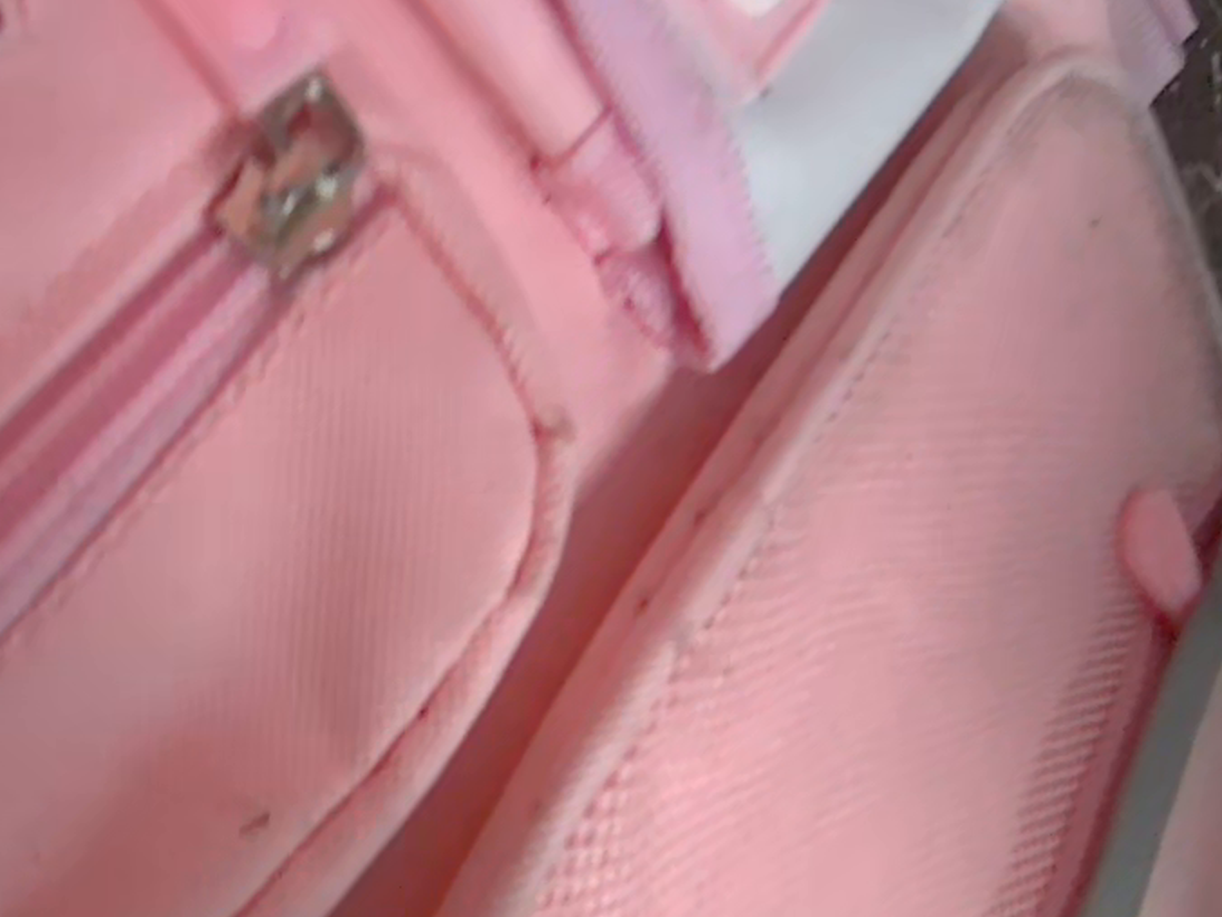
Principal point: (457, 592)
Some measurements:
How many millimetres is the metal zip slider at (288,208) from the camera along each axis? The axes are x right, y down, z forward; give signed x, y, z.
(-12, -29, 107)

